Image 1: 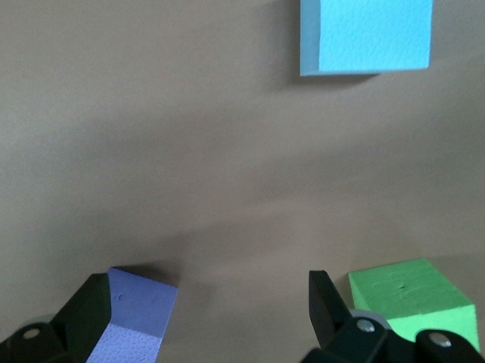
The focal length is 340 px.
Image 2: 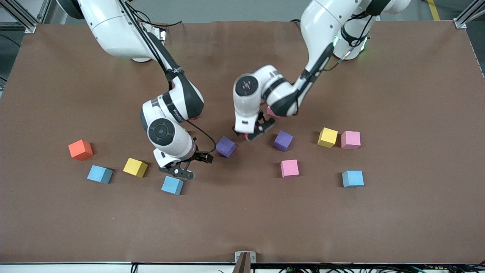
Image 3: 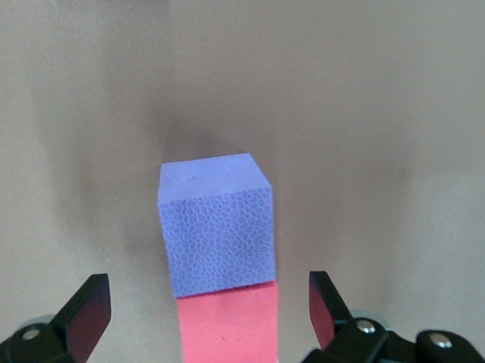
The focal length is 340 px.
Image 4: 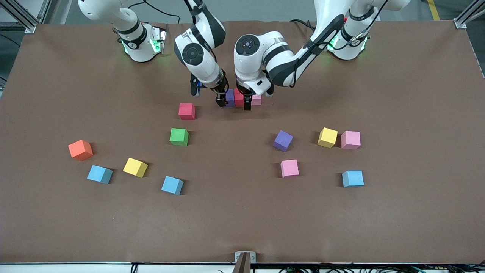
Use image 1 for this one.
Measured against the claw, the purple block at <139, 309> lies left.
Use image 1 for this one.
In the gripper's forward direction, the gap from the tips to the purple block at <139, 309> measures 7.4 centimeters.
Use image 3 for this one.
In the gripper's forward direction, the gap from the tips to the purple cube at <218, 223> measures 0.7 centimeters.
